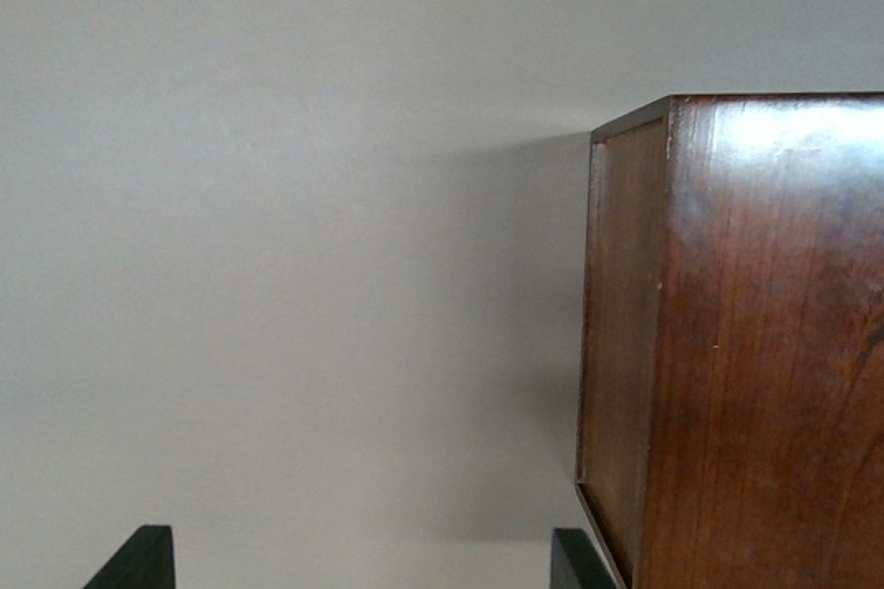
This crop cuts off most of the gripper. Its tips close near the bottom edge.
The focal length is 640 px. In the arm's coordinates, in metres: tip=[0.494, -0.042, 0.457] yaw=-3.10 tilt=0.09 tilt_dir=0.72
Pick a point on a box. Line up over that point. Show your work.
Box: pixel (762, 348)
Going straight down, the gripper lands at: (426, 315)
Gap right in the image ≈ 0.215 m
Gap up in the image ≈ 0.007 m (as if seen from straight overhead; perspective puts the point's pixel below the landing spot)
Image right, in the arm's axes = (cos(yaw), sin(yaw)) = (cos(-3.10), sin(-3.10)) = (-0.999, -0.042)
Image up, in the arm's axes = (-sin(yaw), cos(yaw)) = (0.042, -0.999)
Move = gap right × image right + gap up × image up = 0.215 × (-0.999, -0.042) + 0.007 × (0.042, -0.999) = (-0.214, -0.016) m
Goal = tip + move = (0.494, -0.042) + (-0.214, -0.016) = (0.280, -0.058) m
Length of the move = √((-0.214)² + (-0.016)²) = 0.215 m
Lined up before moving (within 0.02 m)? 0.215 ≥ 0.02, so no
